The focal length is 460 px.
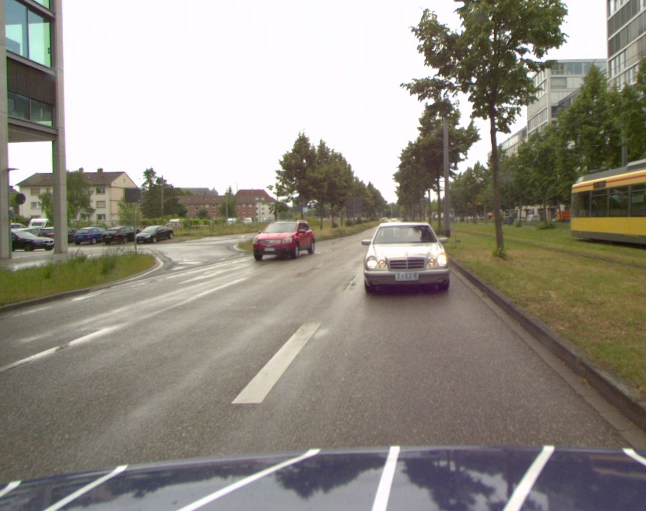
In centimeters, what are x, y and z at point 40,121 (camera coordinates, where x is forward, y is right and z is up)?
(2896, -1591, 786)

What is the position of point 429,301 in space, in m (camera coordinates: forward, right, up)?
(8.80, 2.17, -0.90)

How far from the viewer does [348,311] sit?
8.43 m

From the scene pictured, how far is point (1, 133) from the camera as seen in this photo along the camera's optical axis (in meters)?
25.8

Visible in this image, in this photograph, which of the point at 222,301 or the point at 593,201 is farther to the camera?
the point at 593,201

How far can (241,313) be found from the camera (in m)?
8.77

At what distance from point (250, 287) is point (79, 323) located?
13.9 feet

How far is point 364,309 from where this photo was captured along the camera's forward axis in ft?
28.0

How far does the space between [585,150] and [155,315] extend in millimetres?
33775

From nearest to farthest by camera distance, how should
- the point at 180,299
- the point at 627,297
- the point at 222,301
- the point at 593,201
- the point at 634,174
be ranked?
the point at 627,297, the point at 222,301, the point at 180,299, the point at 634,174, the point at 593,201

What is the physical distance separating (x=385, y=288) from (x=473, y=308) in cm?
172

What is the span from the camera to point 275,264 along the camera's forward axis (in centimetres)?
1843

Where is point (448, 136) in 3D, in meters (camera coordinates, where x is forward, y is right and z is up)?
(28.98, 8.61, 7.94)

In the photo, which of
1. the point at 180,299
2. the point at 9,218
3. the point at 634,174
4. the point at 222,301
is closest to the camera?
the point at 222,301

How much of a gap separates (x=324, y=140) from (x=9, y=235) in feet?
113

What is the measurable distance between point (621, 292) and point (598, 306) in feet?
5.72

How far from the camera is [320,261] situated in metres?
18.9

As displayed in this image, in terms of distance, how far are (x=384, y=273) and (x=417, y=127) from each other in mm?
24840

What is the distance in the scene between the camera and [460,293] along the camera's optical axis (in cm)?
954

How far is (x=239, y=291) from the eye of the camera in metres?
11.4

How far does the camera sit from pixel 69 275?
52.7 ft

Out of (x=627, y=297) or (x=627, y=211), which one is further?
(x=627, y=211)

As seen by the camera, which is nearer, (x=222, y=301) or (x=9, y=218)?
(x=222, y=301)
